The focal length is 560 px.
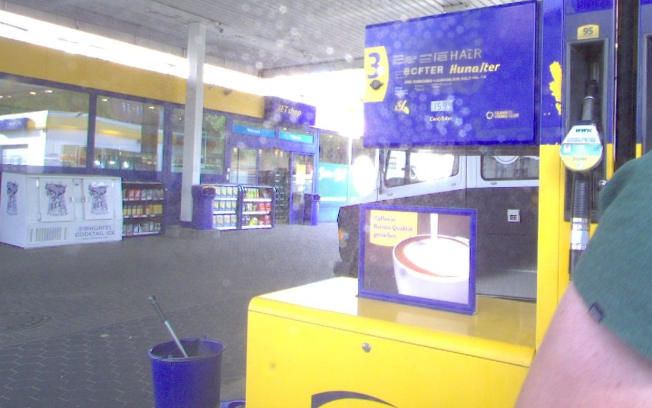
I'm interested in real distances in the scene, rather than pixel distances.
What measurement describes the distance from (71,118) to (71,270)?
9.51 meters

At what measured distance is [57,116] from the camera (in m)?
15.9

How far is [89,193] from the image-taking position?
1056cm

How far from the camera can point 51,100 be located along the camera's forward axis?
13399mm

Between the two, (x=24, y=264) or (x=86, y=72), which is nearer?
(x=24, y=264)

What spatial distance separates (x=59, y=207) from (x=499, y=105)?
10.2 meters

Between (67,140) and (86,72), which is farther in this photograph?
(67,140)

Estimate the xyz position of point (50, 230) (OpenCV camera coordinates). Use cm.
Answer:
(-472, 40, 999)

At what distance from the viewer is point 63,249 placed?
391 inches

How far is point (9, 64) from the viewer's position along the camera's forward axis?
397 inches

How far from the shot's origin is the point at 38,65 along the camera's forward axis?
10.4 m

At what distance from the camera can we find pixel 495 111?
122cm

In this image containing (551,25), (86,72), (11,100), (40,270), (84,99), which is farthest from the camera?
(11,100)

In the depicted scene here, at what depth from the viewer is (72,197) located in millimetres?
10284

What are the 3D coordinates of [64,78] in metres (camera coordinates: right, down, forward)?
(-4.96, -2.33, 10.86)

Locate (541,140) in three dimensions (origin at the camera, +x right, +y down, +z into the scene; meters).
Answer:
(0.46, -0.13, 1.16)

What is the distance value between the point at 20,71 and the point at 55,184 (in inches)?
82.1

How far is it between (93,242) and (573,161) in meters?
10.7

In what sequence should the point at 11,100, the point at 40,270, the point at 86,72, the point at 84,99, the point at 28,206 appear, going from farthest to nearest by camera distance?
the point at 11,100
the point at 84,99
the point at 86,72
the point at 28,206
the point at 40,270

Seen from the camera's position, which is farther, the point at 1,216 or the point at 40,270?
the point at 1,216

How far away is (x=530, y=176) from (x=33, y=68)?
11110mm

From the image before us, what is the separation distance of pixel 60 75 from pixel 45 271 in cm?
438

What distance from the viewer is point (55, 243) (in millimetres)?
10083
